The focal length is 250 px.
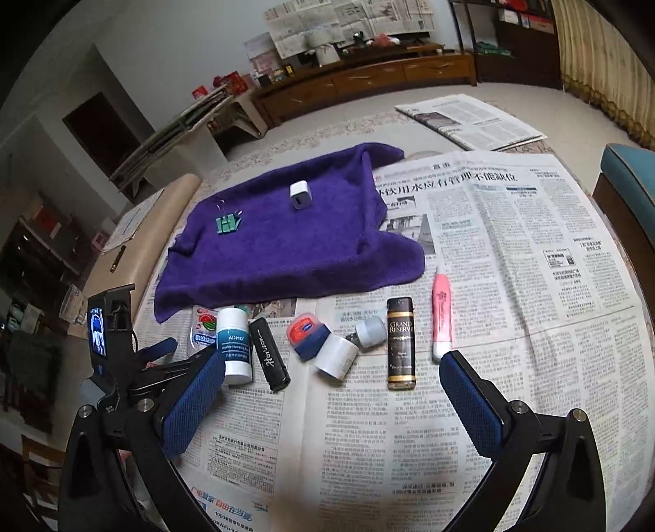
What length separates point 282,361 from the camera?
22.9cm

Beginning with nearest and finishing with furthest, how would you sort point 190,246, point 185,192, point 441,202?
point 441,202
point 190,246
point 185,192

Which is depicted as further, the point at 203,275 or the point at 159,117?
the point at 159,117

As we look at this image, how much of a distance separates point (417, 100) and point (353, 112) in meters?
0.473

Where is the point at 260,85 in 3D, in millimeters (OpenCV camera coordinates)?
(-599, -1619, 1580)

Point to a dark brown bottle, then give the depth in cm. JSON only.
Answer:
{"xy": [400, 343], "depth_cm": 19.4}

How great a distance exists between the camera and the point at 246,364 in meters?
0.225

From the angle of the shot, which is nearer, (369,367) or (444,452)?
(444,452)

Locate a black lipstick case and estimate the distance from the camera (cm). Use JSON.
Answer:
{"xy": [269, 354], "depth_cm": 22.9}

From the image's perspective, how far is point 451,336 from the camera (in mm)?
191

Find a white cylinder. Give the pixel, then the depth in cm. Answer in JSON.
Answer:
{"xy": [336, 355], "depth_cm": 19.2}

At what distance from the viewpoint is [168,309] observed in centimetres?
33.1

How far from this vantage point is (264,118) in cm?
179.7

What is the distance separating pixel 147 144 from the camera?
1.042m

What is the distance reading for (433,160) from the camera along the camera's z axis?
1.024 ft

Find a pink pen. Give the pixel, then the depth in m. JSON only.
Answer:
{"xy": [441, 317], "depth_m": 0.192}

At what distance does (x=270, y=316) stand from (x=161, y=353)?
160 millimetres

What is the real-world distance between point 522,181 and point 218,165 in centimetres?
179.5

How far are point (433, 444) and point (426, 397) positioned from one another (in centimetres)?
4.0

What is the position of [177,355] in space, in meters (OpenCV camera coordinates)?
(-0.209, 0.103, 0.285)

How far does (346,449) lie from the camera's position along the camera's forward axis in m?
0.170
